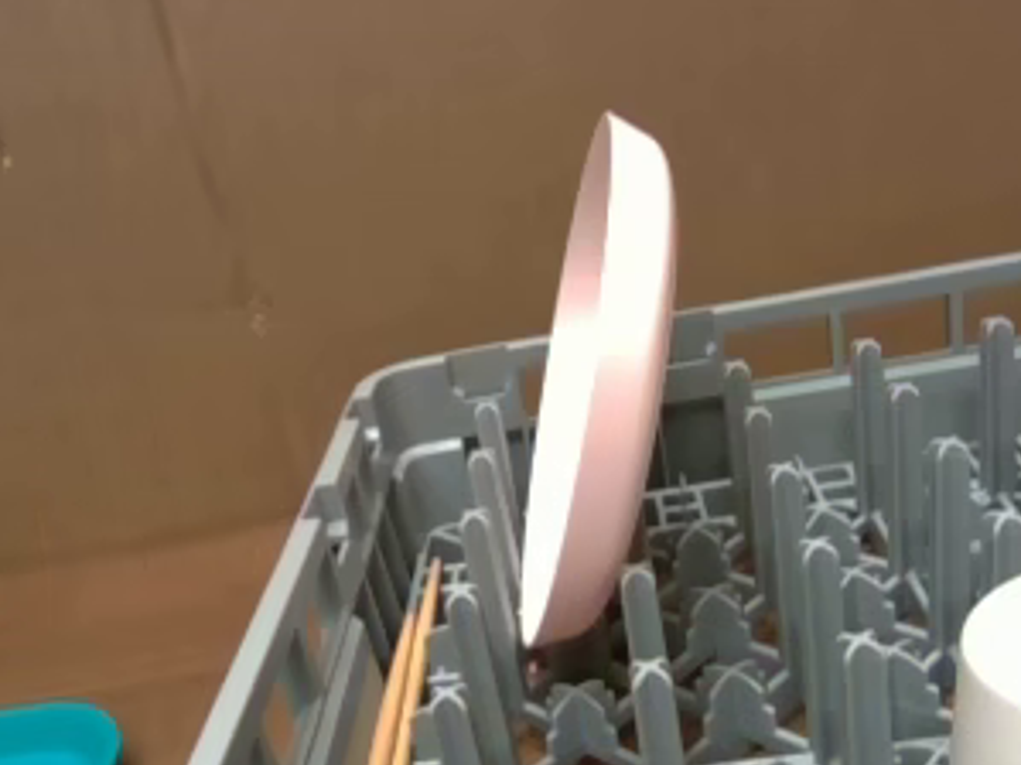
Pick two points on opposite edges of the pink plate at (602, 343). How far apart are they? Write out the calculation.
Physical size: about 15.4 cm
Edges: (566, 638), (639, 131)
Size in pixels = sqrt((639 - 566)^2 + (638 - 131)^2) = 512 px
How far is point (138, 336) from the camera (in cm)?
60.5
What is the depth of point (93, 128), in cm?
55.5
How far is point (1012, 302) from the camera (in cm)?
51.5
